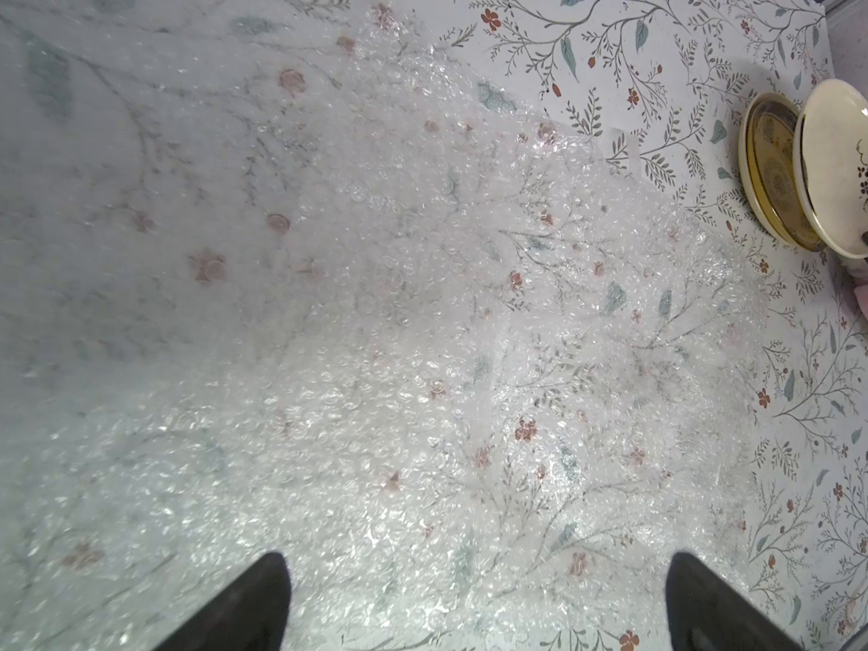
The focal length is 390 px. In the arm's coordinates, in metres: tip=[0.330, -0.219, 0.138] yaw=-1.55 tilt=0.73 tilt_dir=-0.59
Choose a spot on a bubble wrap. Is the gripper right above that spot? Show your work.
Bubble wrap: pixel (434, 336)
Going straight down, the gripper lands at: (372, 477)
Offset right in the image ≈ 0.034 m
Offset up in the image ≈ 0.072 m
Image right, in the arm's axes = (cos(yaw), sin(yaw)) = (cos(-1.55), sin(-1.55)) = (0.021, -1.000)
Image up, in the arm's axes = (-sin(yaw), cos(yaw)) = (1.000, 0.021)
Move = offset right * image right + offset up * image up = 0.034 * (0.021, -1.000) + 0.072 * (1.000, 0.021) = (0.073, -0.032) m
Goal = tip + move = (0.330, -0.219) + (0.073, -0.032) = (0.403, -0.251) m
Length of the move = sqrt(0.073^2 + (-0.032)^2) = 0.080 m
Lined up (within 0.02 m)? 0.080 >= 0.02, so no
